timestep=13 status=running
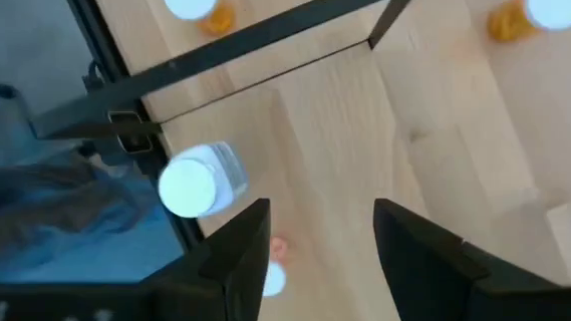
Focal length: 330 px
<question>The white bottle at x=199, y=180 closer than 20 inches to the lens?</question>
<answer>Yes.</answer>
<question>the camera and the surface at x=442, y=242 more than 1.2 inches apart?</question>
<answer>Yes.</answer>
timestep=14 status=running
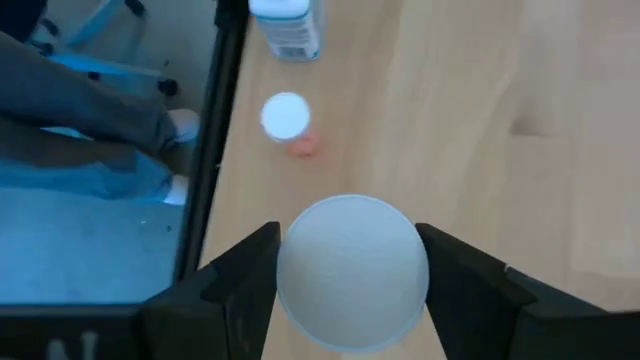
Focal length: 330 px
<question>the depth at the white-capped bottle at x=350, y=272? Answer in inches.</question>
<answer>I'd say 3.5 inches.</answer>
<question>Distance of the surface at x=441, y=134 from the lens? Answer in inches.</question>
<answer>It's roughly 8.8 inches from the lens.</answer>
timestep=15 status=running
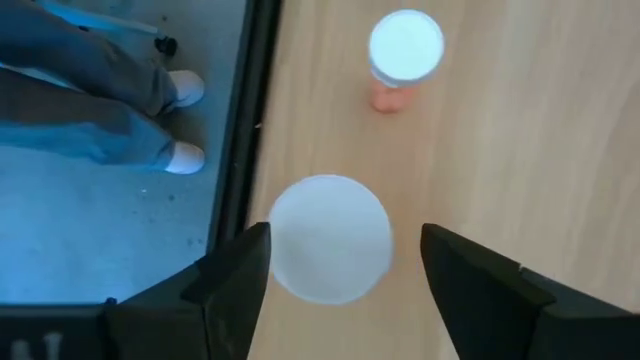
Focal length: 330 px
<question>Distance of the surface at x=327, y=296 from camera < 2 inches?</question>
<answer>No.</answer>
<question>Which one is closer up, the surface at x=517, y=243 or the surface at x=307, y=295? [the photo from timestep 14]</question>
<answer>The surface at x=307, y=295 is closest.</answer>
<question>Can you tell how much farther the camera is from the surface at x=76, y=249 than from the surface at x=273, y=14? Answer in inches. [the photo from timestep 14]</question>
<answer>Roughly 39.9 inches.</answer>
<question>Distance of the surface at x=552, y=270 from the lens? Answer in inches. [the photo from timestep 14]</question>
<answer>The depth is 9.6 inches.</answer>
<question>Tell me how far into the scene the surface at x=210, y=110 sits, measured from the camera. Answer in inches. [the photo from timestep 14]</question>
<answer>11.2 inches from the camera.</answer>
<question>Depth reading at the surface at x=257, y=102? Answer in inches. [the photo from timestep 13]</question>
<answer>It's roughly 11.2 inches from the lens.</answer>
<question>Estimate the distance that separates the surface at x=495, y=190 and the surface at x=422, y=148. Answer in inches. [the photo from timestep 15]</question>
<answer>1.7 inches</answer>
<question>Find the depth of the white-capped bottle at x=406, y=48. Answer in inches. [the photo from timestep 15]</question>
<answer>About 4.5 inches.</answer>
